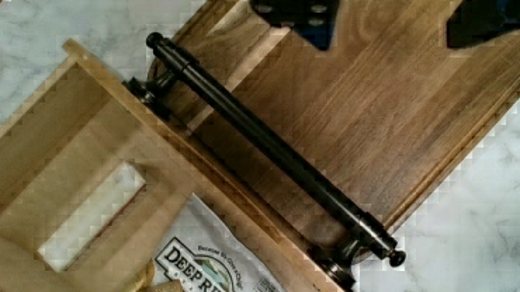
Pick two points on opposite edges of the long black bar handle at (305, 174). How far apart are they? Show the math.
Actual size ≈ 29.4 cm
Edge pixels: (151, 35), (399, 259)
Size in pixels = sqrt((399 - 151)^2 + (259 - 35)^2) = 334 px
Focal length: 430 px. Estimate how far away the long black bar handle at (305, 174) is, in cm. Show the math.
Depth = focal length * actual size / size in pixels = 430 * 29.4 / 334 = 37.9 cm
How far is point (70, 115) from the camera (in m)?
0.42
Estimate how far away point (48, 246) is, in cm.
40.1
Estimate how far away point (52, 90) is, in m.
0.37
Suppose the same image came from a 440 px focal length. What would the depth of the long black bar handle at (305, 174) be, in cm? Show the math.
Depth = focal length * actual size / size in pixels = 440 * 29.4 / 334 = 38.7 cm
